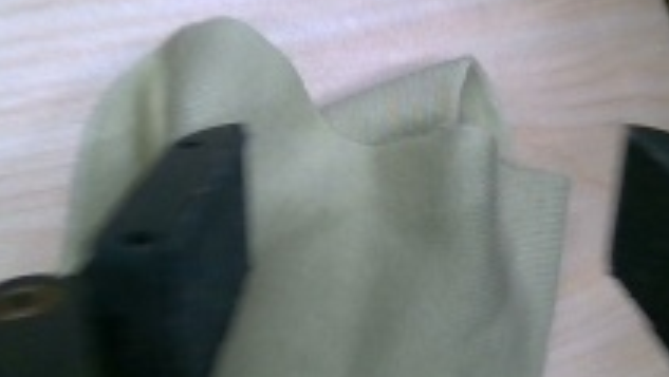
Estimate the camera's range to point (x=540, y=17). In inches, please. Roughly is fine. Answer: Roughly 6 inches from the viewpoint.
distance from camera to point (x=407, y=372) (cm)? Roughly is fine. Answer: It's about 14 centimeters away.
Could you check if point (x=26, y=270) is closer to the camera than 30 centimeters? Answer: Yes.
